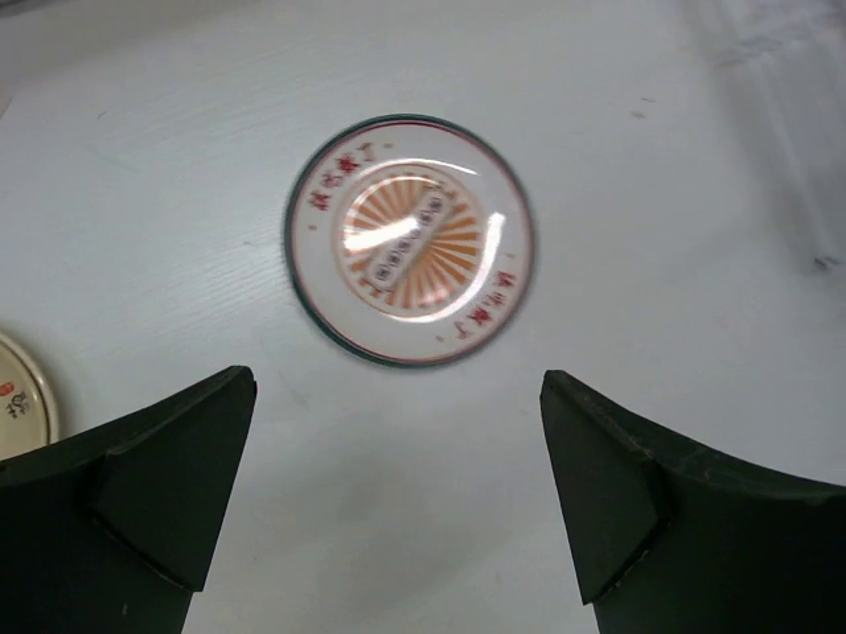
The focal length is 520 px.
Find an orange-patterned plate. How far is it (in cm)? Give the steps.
Position in the image: (410, 234)
Endpoints: (409, 115), (409, 365)
Span in the image = 365 − 115 = 250 px
True span ≈ 18.4 cm
Distance from the camera = focal length × true span / span in the image = 520 × 18.4 / 250 = 38.3 cm
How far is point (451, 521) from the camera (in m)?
0.37
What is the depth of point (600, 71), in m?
0.41
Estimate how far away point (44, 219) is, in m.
0.34
